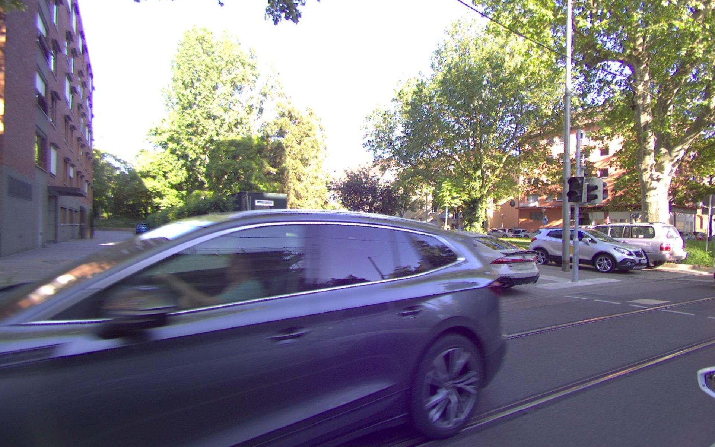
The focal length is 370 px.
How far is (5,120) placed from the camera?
47.0 ft

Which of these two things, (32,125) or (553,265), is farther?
(32,125)

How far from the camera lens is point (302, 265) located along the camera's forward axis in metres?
2.61

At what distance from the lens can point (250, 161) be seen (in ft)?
128

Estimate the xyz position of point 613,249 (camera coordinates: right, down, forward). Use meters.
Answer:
(9.36, 0.81, 13.54)

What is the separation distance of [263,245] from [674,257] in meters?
18.2

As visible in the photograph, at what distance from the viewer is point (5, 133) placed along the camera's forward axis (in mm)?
14334

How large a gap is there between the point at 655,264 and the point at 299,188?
1188 inches

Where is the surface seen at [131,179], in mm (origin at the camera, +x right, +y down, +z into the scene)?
(-39667, -7763, 63648)

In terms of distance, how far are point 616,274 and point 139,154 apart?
247 feet

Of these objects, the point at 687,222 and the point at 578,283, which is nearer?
the point at 578,283

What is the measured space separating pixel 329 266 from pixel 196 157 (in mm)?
58119

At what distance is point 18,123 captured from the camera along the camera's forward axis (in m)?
16.0

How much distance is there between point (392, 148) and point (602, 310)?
39382 millimetres

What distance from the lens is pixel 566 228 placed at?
1382 centimetres

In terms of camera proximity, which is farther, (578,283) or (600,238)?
(600,238)

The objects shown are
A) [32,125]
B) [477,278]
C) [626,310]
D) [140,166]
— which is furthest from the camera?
[140,166]

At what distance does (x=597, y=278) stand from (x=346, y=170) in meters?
38.9

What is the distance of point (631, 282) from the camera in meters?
10.8

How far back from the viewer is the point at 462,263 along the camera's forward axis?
3.00 m

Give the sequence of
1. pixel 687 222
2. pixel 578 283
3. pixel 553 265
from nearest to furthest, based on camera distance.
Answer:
pixel 578 283 < pixel 553 265 < pixel 687 222

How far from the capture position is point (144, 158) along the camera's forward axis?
64.9 meters

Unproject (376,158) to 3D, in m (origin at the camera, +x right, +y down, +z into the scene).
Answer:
(2.21, -9.10, 51.00)
